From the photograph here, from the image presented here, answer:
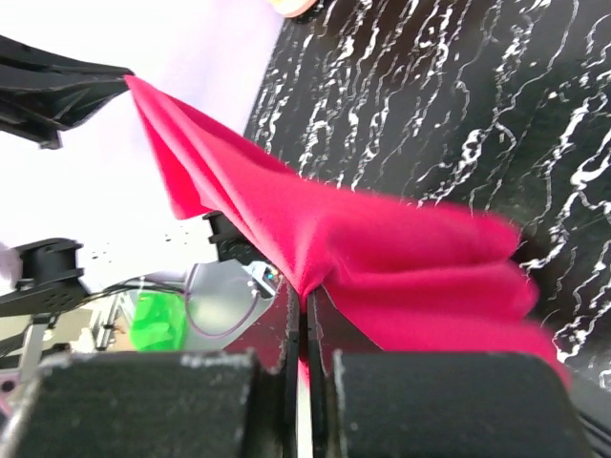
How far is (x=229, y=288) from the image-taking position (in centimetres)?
80.9

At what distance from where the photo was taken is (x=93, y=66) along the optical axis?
33.1 centimetres

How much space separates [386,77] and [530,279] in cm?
36.5

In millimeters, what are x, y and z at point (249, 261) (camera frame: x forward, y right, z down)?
(649, -103, 50)

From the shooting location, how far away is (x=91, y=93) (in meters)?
0.336

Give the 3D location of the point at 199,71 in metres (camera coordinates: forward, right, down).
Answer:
(0.786, -0.233, -0.343)

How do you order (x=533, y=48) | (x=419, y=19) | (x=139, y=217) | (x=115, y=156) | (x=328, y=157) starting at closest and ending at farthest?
(x=533, y=48)
(x=419, y=19)
(x=328, y=157)
(x=115, y=156)
(x=139, y=217)

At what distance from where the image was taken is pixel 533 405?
3.2 centimetres

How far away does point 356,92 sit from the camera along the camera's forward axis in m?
0.626

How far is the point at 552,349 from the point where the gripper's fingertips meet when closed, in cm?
34.1

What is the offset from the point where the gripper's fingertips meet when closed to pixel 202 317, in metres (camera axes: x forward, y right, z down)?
(0.721, -0.246, 0.177)

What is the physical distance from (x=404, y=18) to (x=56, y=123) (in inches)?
19.85

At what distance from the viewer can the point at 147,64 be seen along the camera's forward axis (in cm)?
72.6

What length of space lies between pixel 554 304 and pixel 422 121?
28.8cm

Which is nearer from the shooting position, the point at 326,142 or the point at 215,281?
the point at 326,142

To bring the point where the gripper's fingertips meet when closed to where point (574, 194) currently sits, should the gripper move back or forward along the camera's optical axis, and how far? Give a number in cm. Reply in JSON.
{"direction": "forward", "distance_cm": 23.4}

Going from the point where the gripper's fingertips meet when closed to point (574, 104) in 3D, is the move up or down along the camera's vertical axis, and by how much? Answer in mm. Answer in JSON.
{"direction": "up", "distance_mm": 157}

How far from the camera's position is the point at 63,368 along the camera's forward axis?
3.4 centimetres

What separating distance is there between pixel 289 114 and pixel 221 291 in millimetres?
409

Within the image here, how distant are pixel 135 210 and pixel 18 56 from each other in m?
0.561

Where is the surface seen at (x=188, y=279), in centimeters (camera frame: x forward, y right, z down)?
(94.7, -30.6, 11.7)

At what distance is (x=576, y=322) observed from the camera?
0.367 meters

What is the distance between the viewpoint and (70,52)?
64.9cm

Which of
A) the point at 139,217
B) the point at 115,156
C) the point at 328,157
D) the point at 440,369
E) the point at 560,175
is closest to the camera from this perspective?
the point at 440,369

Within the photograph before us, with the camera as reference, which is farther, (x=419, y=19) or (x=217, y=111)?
(x=217, y=111)

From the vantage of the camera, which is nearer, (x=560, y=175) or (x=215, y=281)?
(x=560, y=175)

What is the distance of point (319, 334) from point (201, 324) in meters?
0.840
